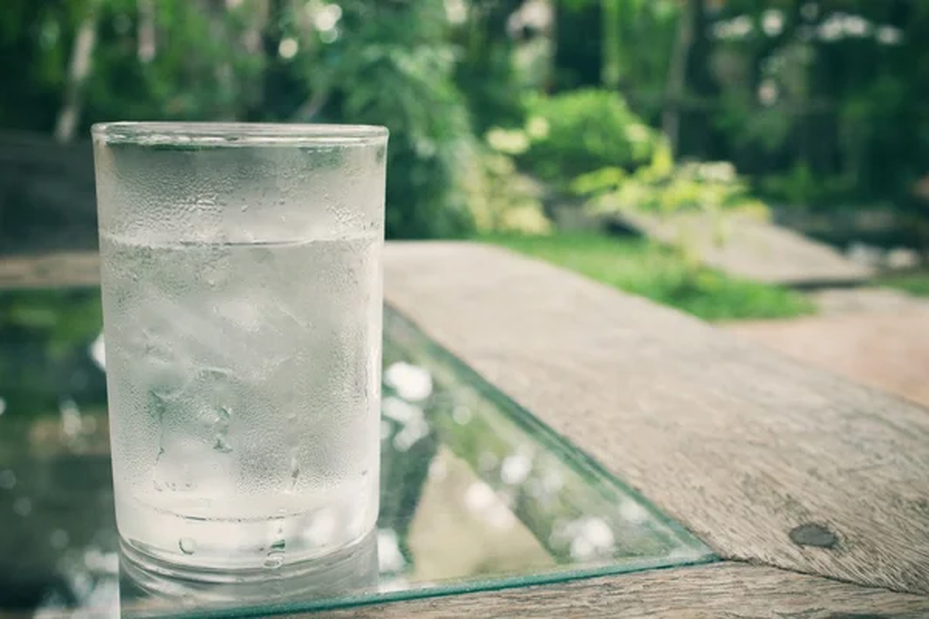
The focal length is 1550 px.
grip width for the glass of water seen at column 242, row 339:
6.9 cm
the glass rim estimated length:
7.4 cm
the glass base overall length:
6.4 cm
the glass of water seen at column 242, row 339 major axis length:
11.5 cm
